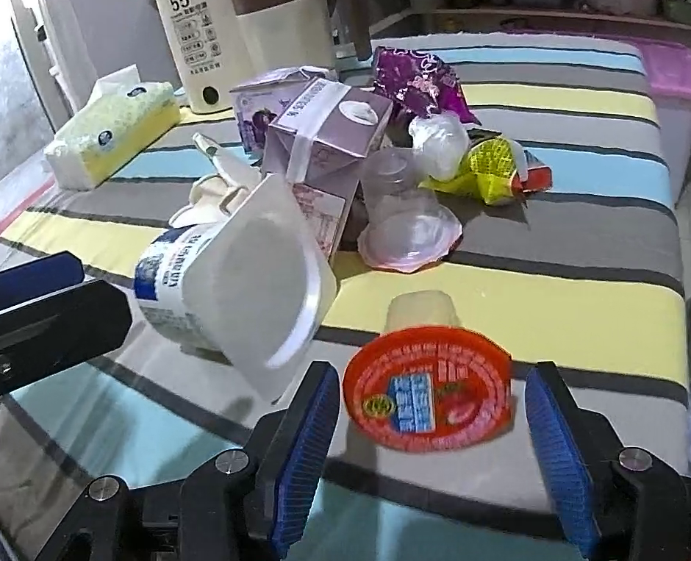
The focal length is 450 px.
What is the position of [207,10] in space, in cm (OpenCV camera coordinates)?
(-14.7, -25.7, 37.2)

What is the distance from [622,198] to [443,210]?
0.296 ft

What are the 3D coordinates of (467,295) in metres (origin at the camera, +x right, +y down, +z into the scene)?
(0.048, 0.006, 0.173)

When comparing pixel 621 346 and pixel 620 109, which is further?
pixel 620 109

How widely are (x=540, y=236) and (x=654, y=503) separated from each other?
0.147 meters

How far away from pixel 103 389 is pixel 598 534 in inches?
8.11

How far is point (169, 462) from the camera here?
0.153 m

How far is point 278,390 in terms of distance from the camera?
163 millimetres

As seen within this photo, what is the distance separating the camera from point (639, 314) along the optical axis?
142 millimetres

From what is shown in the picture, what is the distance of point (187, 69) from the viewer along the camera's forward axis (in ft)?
1.394

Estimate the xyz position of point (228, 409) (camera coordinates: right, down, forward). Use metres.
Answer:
(-0.046, 0.049, 0.165)

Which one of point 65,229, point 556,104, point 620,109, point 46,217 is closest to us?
point 620,109

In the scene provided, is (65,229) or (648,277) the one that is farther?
(65,229)

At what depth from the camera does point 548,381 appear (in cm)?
10.0

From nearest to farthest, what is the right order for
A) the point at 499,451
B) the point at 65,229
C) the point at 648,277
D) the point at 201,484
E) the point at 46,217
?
the point at 201,484 → the point at 499,451 → the point at 648,277 → the point at 65,229 → the point at 46,217

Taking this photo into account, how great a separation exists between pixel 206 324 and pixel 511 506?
0.350 ft

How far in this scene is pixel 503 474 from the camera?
0.390ft

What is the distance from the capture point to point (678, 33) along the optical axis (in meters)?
0.846

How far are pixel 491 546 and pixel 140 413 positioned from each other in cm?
14.5

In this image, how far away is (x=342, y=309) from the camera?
186 mm

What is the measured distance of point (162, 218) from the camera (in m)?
0.297

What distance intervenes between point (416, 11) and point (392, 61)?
115.3 cm

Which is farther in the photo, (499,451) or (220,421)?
(220,421)
